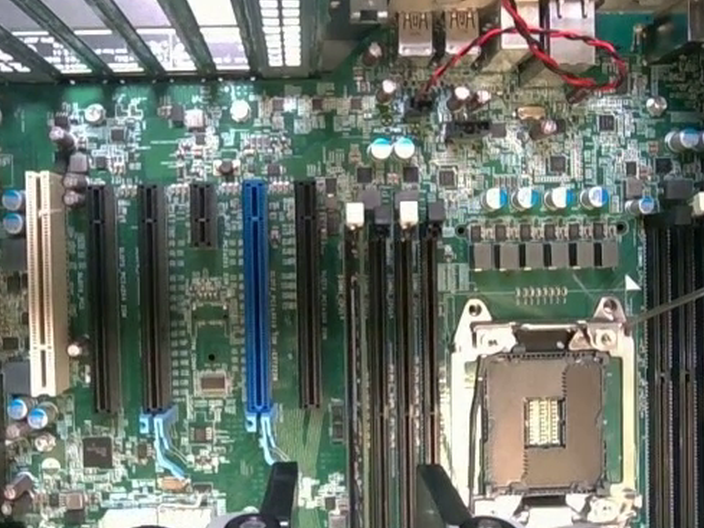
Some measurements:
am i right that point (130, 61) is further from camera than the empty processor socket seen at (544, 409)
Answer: No.
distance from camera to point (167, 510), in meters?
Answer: 0.224 meters.
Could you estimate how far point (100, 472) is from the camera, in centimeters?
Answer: 22.2 centimeters.
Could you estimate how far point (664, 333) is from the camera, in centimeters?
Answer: 23.9 centimeters.
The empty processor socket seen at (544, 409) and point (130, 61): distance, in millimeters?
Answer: 213 millimeters.
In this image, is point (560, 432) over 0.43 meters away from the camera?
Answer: No.
